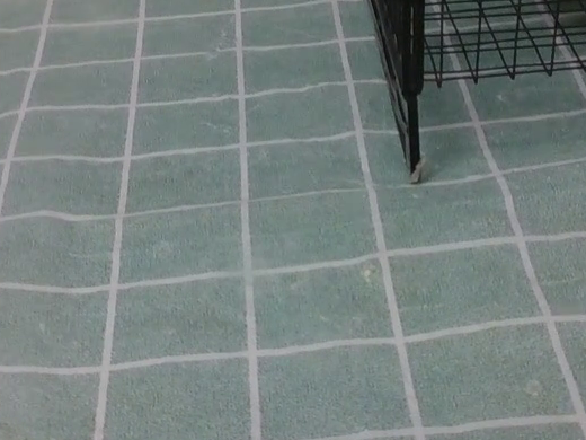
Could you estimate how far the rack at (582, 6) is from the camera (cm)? Roughly 49 cm.
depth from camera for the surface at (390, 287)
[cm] The surface at (390, 287) sits about 34 cm away.
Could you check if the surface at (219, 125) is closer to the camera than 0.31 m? no
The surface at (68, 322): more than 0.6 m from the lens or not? no
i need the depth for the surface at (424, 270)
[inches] About 14 in.
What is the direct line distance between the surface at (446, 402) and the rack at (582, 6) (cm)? Looks like 26 cm.
